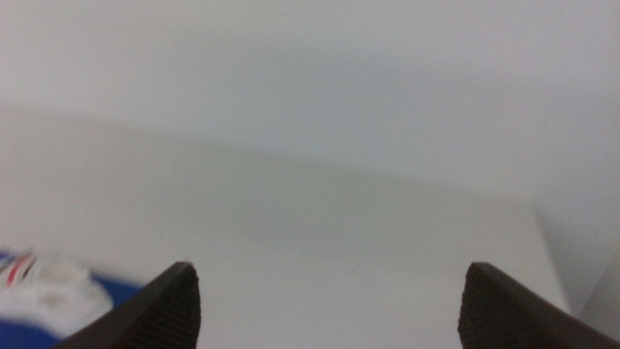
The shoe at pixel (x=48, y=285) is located 35.1 cm from the end effector's fingertips.
